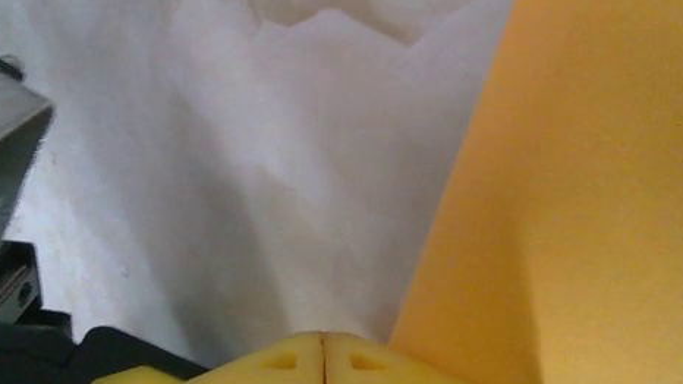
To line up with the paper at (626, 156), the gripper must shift right.
